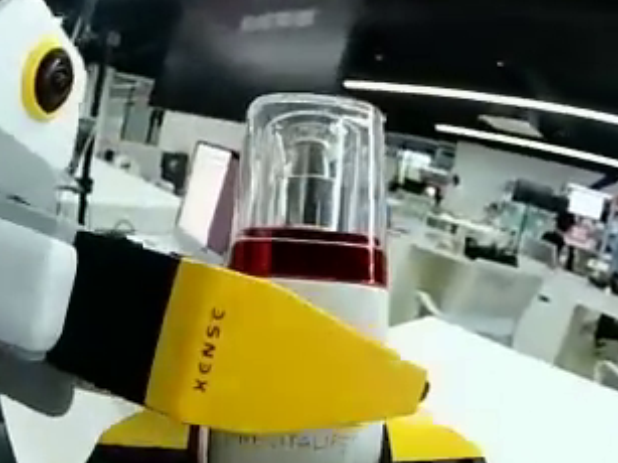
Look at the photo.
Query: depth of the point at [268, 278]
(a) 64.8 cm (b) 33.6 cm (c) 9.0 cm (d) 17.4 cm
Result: c
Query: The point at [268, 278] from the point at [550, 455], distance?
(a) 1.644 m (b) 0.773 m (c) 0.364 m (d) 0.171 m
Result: b
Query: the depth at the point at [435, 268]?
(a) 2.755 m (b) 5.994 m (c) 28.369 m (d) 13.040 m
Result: a
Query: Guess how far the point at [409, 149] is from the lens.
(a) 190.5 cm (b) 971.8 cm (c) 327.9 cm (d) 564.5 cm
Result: d
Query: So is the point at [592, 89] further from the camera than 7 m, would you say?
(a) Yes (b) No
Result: b
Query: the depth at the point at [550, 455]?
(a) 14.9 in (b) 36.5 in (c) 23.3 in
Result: c
